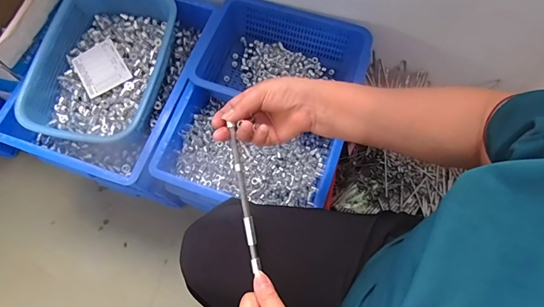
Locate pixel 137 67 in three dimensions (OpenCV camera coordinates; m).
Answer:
(-0.275, -0.176, 0.714)

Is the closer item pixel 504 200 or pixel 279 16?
pixel 504 200

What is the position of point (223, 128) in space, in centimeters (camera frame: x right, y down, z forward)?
(-6.1, -3.0, 43.5)

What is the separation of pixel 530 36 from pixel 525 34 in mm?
11

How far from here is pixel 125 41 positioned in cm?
73.8

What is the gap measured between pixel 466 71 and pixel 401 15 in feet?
0.656

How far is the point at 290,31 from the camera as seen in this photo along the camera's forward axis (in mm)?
744

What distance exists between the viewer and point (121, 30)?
0.755 meters

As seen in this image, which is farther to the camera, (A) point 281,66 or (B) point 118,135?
(A) point 281,66

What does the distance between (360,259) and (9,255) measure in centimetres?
85.5

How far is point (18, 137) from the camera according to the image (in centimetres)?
65.7

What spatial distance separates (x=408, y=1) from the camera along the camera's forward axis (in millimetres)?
655

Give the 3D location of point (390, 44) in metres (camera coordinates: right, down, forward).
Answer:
(0.256, -0.237, 0.767)

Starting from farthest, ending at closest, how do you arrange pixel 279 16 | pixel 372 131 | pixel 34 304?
1. pixel 34 304
2. pixel 279 16
3. pixel 372 131

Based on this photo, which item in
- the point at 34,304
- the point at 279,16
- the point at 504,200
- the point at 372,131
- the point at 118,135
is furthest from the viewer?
the point at 34,304

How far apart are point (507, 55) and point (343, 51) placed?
0.311 meters

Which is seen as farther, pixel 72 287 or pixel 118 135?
pixel 72 287

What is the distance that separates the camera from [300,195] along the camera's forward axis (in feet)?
2.090

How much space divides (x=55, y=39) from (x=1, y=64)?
116 millimetres

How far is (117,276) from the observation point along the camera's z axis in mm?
852

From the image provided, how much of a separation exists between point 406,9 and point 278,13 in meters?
0.248

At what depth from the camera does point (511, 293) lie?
0.627 feet

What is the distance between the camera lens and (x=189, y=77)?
640 millimetres
